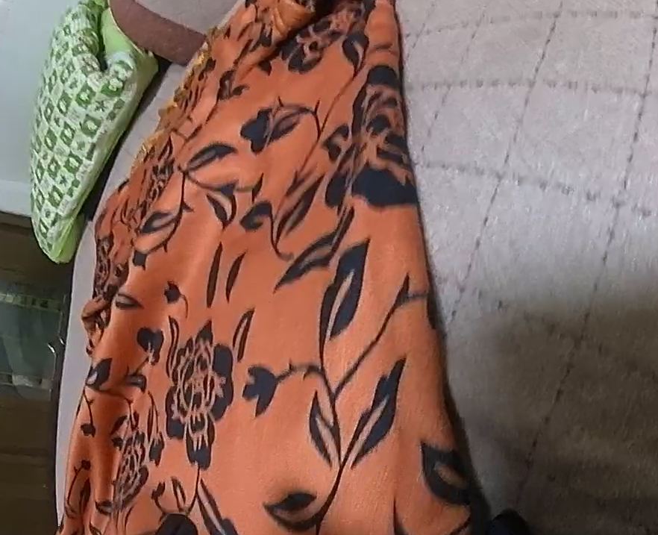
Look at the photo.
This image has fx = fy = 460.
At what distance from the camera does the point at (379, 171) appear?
around 14.5 cm
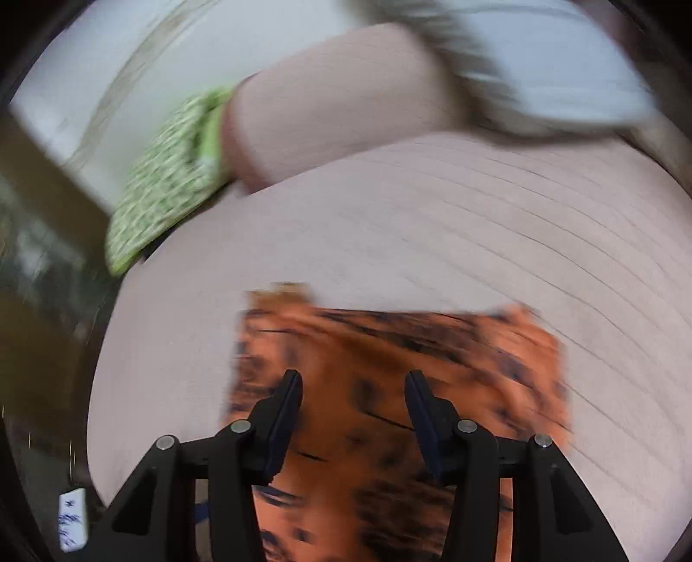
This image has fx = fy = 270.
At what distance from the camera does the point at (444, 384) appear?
around 16.9 cm
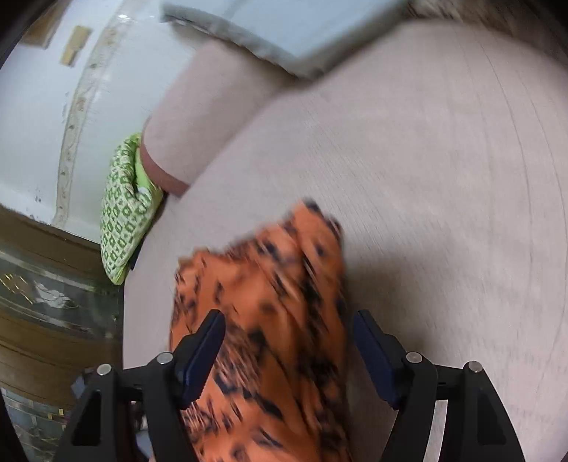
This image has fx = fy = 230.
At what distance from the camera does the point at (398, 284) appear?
around 16.2 cm
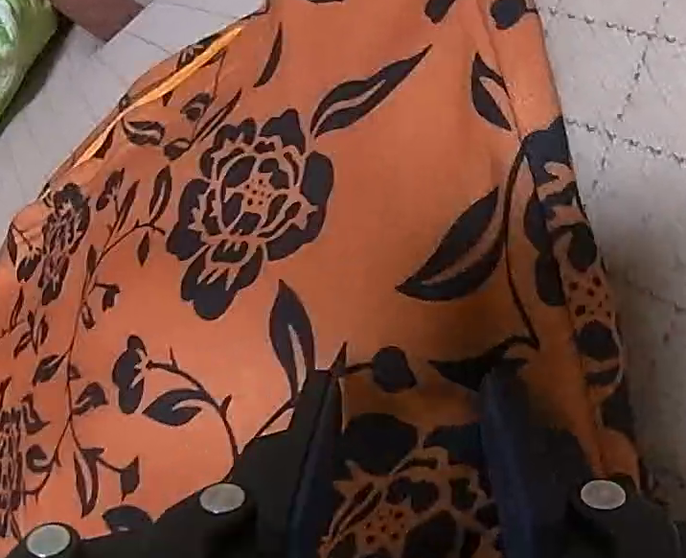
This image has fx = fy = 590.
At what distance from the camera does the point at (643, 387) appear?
around 12.3 cm
